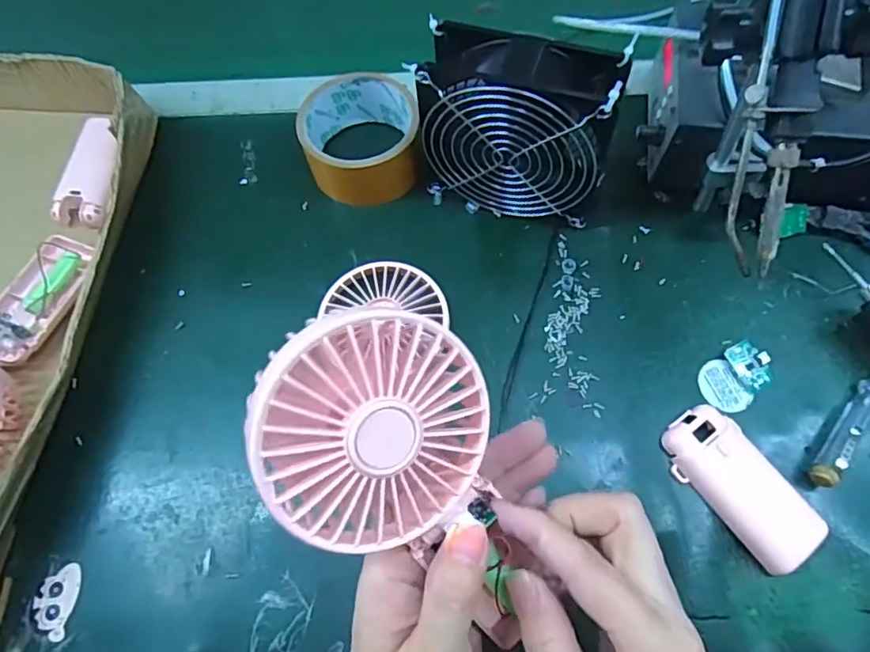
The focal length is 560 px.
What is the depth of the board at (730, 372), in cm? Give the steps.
Endpoints: (764, 350), (715, 407)
Physical size ≈ 4.8 cm
Size in the image = √((764 − 715)² + (407 − 350)²) = 75 px
Distance from the camera = focal length × physical size ÷ size in the image = 560 × 4.8 ÷ 75 = 35.8 cm
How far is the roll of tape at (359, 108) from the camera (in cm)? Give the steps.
Endpoints: (357, 72), (357, 206)
Physical size ≈ 10.1 cm
Size in the image = 206 − 72 = 134 px
Distance from the camera = focal length × physical size ÷ size in the image = 560 × 10.1 ÷ 134 = 42.2 cm
